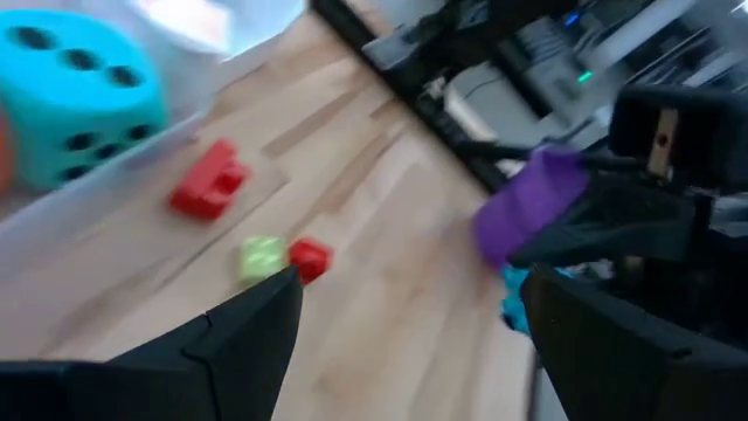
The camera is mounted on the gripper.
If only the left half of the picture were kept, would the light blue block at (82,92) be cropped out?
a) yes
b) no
b) no
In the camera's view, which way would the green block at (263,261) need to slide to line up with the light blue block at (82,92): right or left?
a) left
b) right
a) left
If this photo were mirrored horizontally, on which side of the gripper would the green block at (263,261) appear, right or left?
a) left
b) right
b) right
